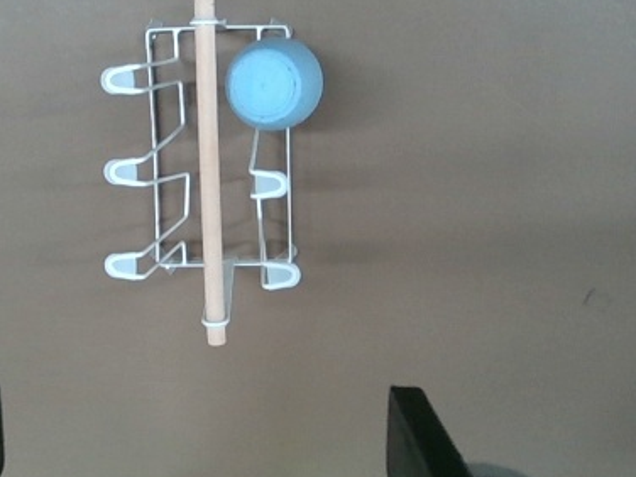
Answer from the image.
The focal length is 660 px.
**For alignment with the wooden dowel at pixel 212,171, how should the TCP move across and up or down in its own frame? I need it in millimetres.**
Move 6 mm to the left and 41 mm up.

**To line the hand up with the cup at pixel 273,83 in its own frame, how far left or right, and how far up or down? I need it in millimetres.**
To line the gripper up with the cup at pixel 273,83 in its own frame, it should move 36 mm to the right and 102 mm up.

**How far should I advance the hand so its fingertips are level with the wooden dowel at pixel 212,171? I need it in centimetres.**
30.0 cm forward.

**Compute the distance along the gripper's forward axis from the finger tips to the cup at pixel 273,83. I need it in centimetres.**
Something like 30.5 cm.

